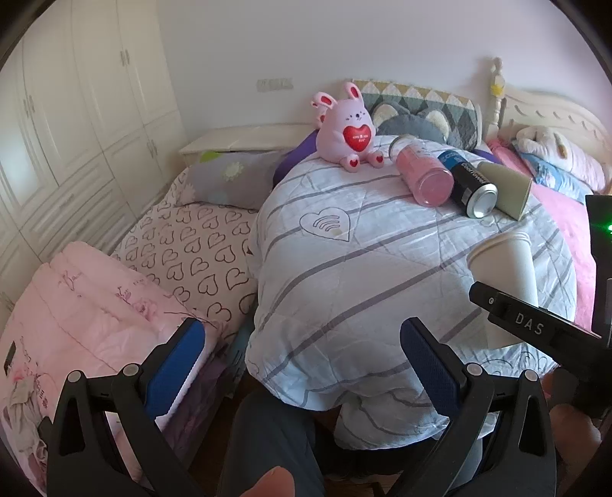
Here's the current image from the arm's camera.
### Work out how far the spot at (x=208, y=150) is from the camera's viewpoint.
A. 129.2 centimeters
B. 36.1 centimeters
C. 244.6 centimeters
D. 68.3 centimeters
A.

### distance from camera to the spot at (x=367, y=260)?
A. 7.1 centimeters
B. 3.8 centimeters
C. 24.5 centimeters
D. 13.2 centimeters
C.

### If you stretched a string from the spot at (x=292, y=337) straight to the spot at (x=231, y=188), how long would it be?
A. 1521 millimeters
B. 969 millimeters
B.

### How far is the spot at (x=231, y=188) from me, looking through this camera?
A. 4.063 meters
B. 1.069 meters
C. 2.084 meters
B.

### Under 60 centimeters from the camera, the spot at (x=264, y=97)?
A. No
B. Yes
A.

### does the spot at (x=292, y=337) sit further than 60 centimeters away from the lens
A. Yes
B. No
B.

